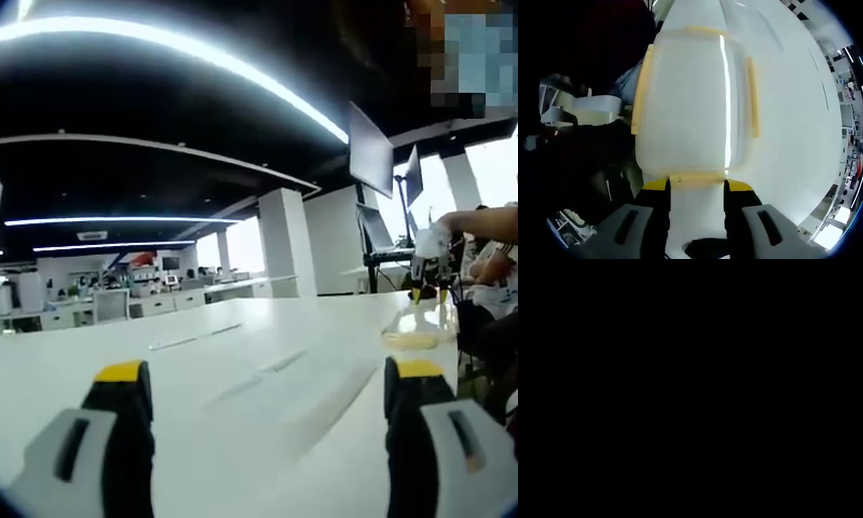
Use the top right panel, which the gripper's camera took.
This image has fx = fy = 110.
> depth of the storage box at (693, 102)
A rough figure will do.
13 cm.
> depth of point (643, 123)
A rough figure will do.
12 cm.
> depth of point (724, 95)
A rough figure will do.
14 cm.
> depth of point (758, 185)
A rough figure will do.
14 cm.
